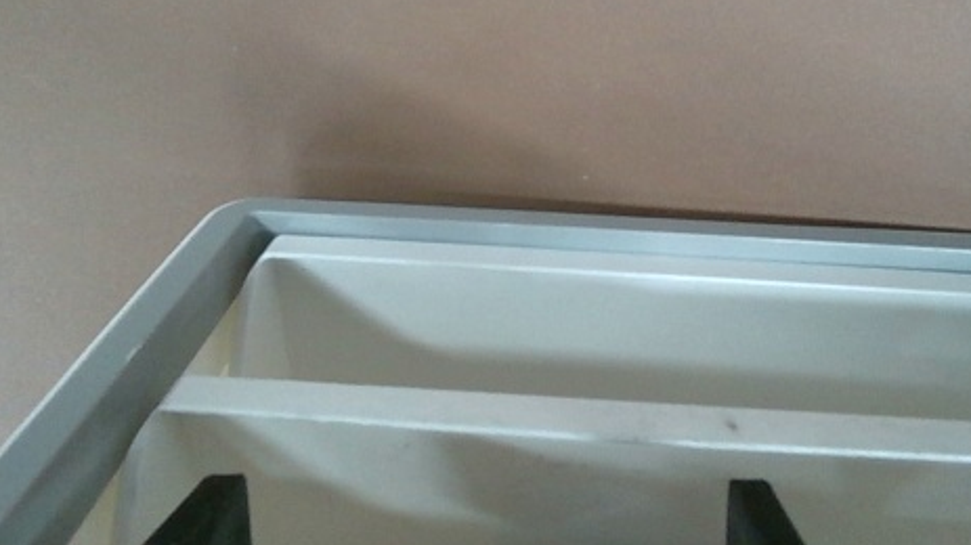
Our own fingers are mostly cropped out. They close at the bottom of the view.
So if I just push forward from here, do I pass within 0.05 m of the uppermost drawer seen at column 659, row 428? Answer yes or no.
yes
